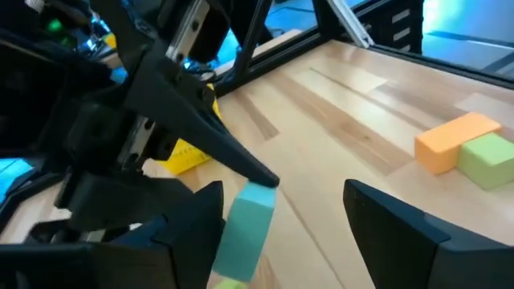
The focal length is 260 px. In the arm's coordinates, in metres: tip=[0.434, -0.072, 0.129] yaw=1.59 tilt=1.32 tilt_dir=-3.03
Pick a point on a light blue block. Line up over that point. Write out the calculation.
Light blue block: at (249, 220)
Spot straight below the gripper: below the picture
Gap right in the picture ~ -0.012 m
Gap up in the picture ~ -0.018 m (measured in the arm's xy plane; from this camera angle, the point appears above the landing spot)
Picture right, in the arm's axes = (cos(yaw), sin(yaw)) = (cos(1.59), sin(1.59)) = (-0.019, 1.000)
Picture up, in the arm's axes = (-sin(yaw), cos(yaw)) = (-1.000, -0.019)
Move = gap right * picture right + gap up * picture up = -0.012 * (-0.019, 1.000) + (-0.018) * (-1.000, -0.019) = (0.018, -0.012) m
New position = tip + move = (0.434, -0.072) + (0.018, -0.012) = (0.452, -0.084) m
Distance to move = sqrt(0.018**2 + (-0.012)**2) = 0.022 m
Lined up to begin with (within 0.02 m)? 0.022 >= 0.02, so no
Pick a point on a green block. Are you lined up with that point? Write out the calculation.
Green block: at (486, 155)
Spot straight below the gripper: below the picture
Gap right in the picture ~ 0.143 m
Gap up in the picture ~ 0.085 m
Picture right, in the arm's axes = (cos(yaw), sin(yaw)) = (cos(1.59), sin(1.59)) = (-0.019, 1.000)
Picture up, in the arm's axes = (-sin(yaw), cos(yaw)) = (-1.000, -0.019)
Move = gap right * picture right + gap up * picture up = 0.143 * (-0.019, 1.000) + 0.085 * (-1.000, -0.019) = (-0.088, 0.141) m
New position = tip + move = (0.434, -0.072) + (-0.088, 0.141) = (0.346, 0.069) m
Distance to move = sqrt((-0.088)**2 + 0.141**2) = 0.166 m
Lined up (within 0.02 m)? 0.166 >= 0.02, so no
